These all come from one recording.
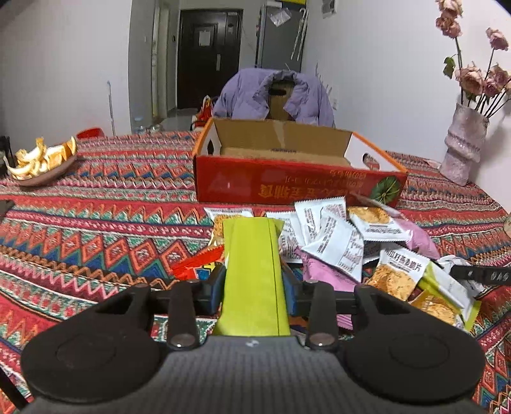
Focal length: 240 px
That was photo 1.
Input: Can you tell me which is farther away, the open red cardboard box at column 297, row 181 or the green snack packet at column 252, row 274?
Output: the open red cardboard box
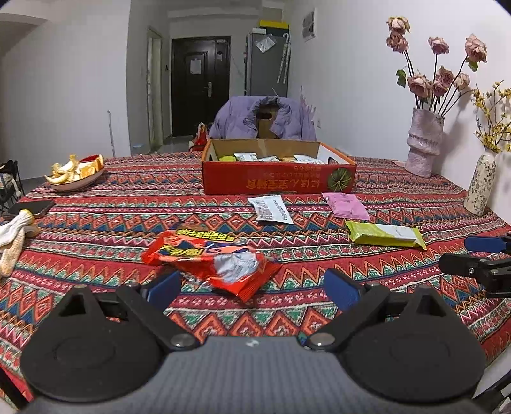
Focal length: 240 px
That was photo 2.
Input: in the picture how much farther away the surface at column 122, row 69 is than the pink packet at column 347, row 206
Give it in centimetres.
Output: 164.6 centimetres
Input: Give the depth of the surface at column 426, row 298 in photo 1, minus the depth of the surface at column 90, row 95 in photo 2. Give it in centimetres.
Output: -192.2 centimetres
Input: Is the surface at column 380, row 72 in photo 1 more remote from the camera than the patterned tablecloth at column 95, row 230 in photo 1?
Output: yes
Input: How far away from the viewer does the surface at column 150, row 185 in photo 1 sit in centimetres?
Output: 35.7 centimetres
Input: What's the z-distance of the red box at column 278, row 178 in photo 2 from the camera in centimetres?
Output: 47.2 centimetres
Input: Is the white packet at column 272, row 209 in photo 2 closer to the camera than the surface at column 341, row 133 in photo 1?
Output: yes
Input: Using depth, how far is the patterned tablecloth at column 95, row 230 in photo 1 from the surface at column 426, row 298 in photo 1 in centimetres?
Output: 39.6 centimetres
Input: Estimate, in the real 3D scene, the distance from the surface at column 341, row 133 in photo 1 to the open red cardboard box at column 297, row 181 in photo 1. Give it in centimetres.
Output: 27.6 centimetres
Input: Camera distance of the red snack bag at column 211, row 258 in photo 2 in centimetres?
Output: 25.3 centimetres
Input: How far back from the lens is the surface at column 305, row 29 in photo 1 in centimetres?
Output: 220.6 centimetres
